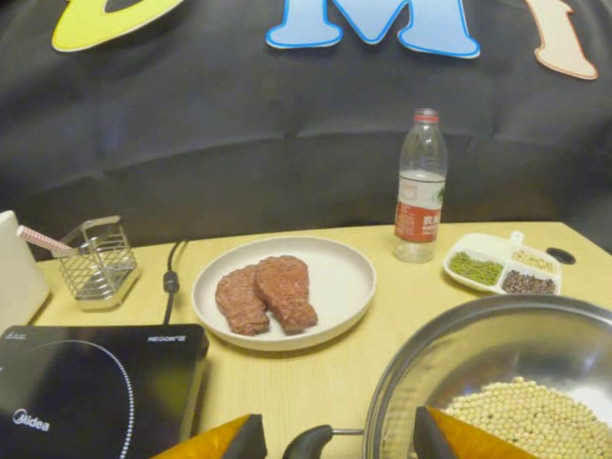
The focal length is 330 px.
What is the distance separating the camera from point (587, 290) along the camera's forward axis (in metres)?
0.31

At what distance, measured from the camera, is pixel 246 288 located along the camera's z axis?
37.1 centimetres

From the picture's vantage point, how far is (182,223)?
0.55 m

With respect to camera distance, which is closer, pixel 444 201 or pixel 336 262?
pixel 336 262

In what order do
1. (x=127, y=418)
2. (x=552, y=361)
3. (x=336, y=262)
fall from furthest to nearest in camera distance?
(x=336, y=262)
(x=552, y=361)
(x=127, y=418)

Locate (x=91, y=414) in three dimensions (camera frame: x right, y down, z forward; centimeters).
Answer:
(-16.8, 14.4, 15.9)

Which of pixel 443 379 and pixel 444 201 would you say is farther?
pixel 444 201

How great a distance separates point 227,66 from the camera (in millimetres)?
436

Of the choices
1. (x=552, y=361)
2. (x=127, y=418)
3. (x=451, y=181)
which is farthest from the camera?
(x=451, y=181)

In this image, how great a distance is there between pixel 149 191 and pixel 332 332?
0.42 m

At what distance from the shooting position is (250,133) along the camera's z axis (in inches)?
19.27

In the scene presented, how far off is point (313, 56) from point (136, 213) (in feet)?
1.40

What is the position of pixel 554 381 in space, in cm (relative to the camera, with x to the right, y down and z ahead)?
(21.2, 13.7, 18.0)

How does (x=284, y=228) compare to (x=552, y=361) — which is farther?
(x=284, y=228)

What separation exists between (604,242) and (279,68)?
0.82 meters

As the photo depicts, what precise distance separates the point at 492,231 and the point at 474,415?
41.0cm

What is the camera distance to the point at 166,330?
25.9 centimetres

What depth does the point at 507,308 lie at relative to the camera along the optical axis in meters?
0.20

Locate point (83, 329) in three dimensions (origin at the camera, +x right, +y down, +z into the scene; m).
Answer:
(-0.236, 0.104, 0.258)

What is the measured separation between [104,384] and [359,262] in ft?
1.05

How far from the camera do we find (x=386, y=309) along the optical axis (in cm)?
33.9

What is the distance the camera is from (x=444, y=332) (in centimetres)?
18.8

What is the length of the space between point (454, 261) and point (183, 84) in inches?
19.99
